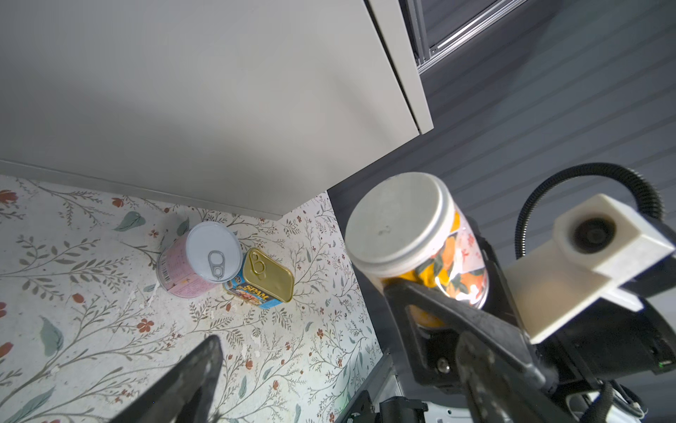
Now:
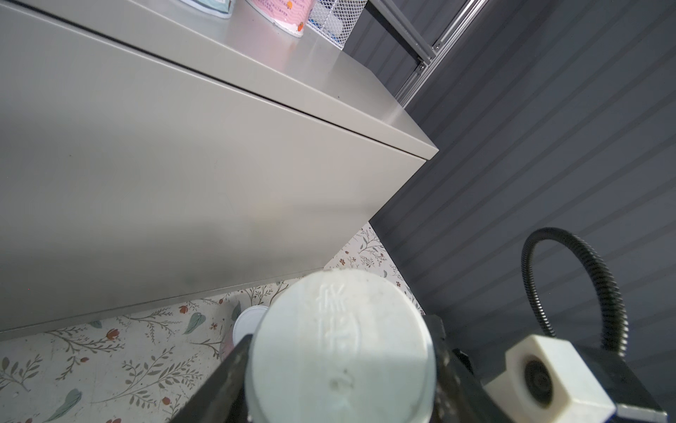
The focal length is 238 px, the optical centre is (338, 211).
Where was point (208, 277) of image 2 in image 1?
[166, 171]
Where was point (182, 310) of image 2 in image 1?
[115, 202]
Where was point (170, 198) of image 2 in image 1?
[181, 24]
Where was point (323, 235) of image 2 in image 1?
[303, 174]
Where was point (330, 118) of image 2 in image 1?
[383, 28]
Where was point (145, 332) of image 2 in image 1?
[60, 211]
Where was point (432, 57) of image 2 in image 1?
[426, 59]
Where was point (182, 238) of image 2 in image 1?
[165, 96]
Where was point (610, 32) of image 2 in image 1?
[559, 95]
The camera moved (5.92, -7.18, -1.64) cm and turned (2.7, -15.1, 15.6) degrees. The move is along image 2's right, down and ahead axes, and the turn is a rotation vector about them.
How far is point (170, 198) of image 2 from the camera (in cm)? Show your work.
Match in image 1: (181, 24)
Lens distortion: small, but non-square pixels can throw off triangulation
Depth by eye ≈ 20.5 cm
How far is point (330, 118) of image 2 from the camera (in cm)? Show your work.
Match in image 1: (383, 28)
Lens distortion: small, but non-square pixels can throw off triangulation
Depth by eye ≈ 21.7 cm
